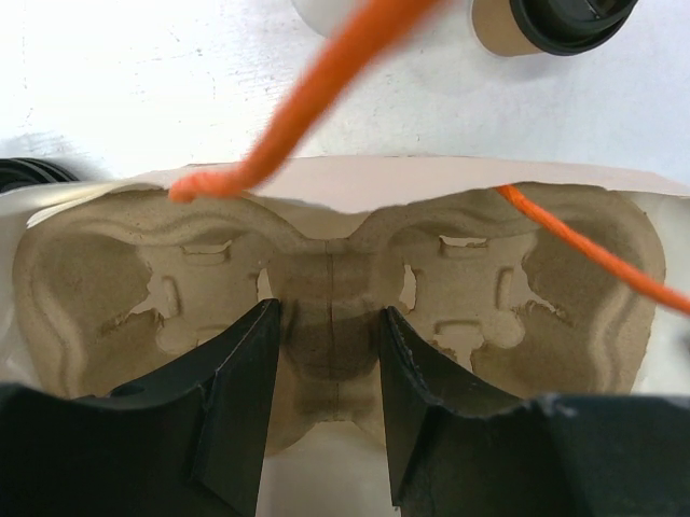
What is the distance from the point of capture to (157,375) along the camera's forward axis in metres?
0.083

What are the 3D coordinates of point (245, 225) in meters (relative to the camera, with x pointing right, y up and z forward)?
(-0.031, 0.012, 0.134)

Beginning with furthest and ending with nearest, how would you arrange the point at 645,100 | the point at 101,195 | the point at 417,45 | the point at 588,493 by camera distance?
the point at 645,100, the point at 417,45, the point at 101,195, the point at 588,493

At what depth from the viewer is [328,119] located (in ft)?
1.125

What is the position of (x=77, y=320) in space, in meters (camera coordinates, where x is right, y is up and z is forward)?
(-0.092, -0.020, 0.146)

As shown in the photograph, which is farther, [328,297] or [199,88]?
[199,88]

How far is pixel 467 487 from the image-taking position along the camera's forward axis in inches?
1.96

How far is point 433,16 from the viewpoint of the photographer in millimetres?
339

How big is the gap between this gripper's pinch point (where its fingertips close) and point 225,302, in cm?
5.0

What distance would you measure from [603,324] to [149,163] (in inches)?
12.64

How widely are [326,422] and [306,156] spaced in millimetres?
243

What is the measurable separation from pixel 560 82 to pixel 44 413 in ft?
1.424

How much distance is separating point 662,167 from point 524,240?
35.9 centimetres

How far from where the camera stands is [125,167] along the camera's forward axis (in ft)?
1.078

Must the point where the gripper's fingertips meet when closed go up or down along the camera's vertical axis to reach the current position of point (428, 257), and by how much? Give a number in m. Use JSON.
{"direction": "up", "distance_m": 0.019}

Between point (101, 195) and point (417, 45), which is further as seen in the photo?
point (417, 45)

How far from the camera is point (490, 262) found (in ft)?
0.554

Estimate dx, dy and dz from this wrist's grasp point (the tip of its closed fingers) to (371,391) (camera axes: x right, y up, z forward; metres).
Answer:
(0.016, -0.030, 0.007)

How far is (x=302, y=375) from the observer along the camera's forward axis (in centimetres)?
15.3

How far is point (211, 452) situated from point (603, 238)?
130 millimetres

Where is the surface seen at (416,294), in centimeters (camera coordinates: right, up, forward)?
(3.1, -1.3, 17.6)

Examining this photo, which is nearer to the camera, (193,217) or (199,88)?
(193,217)

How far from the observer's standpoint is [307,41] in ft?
1.074

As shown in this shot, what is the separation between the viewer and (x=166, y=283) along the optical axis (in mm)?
171

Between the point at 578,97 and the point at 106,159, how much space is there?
404 mm

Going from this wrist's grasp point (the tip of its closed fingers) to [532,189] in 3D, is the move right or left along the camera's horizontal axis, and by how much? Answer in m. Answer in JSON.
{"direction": "right", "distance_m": 0.063}

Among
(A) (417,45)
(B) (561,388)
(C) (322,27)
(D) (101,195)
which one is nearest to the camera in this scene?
(D) (101,195)
